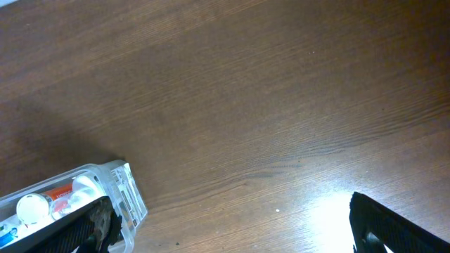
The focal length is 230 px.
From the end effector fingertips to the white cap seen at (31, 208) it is 26.8 centimeters.
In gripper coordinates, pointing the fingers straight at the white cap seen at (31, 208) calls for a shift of 21.2 centimeters to the left and 11.6 centimeters down.
